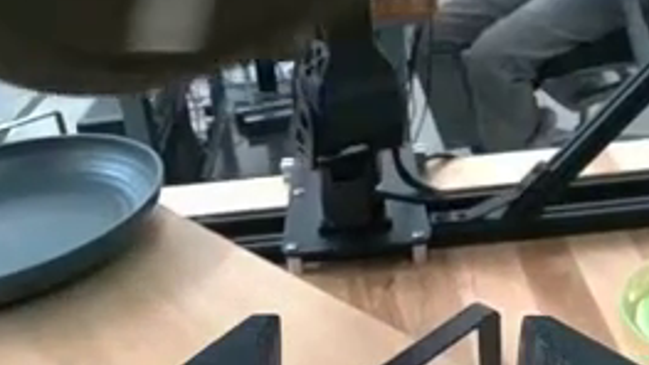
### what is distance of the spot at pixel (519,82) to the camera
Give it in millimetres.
Approximately 1934 mm.

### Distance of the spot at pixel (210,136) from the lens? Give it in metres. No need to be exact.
Approximately 2.58 m.

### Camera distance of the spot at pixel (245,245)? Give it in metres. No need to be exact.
Approximately 0.72 m.

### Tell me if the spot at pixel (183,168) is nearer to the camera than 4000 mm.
Yes.

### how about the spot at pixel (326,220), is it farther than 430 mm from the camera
Yes.

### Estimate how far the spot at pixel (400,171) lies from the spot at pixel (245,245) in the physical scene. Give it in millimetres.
Approximately 156 mm.

